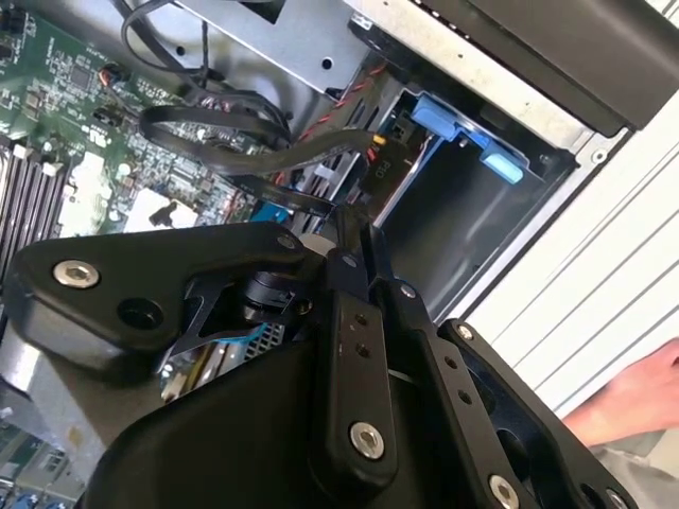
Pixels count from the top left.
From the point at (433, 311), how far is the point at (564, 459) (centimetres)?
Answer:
11.7 centimetres
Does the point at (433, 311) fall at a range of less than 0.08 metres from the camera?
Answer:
no
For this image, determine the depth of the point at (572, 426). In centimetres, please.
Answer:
56.9 centimetres
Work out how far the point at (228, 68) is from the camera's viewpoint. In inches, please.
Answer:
11.2 inches
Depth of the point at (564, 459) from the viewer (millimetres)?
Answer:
84 millimetres
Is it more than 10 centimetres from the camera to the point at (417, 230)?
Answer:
yes
